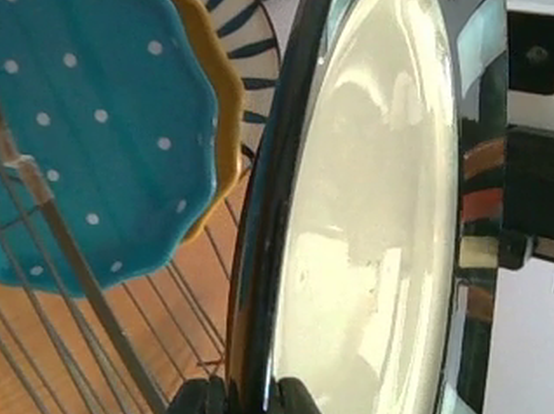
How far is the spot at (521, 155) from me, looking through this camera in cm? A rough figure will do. Around 32 cm.
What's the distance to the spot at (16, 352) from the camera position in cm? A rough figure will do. Around 42 cm.
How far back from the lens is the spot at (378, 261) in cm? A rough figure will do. Around 19 cm.
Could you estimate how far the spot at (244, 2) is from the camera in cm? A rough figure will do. Around 44 cm.
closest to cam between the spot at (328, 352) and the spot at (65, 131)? The spot at (328, 352).
